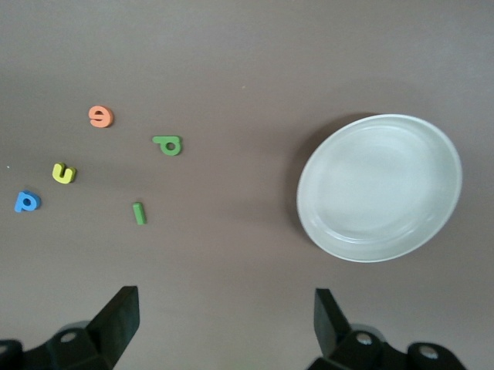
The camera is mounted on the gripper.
Q: From this photo, how wide is the orange letter located at (x=100, y=115), in cm? Format: JSON
A: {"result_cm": 2.8}
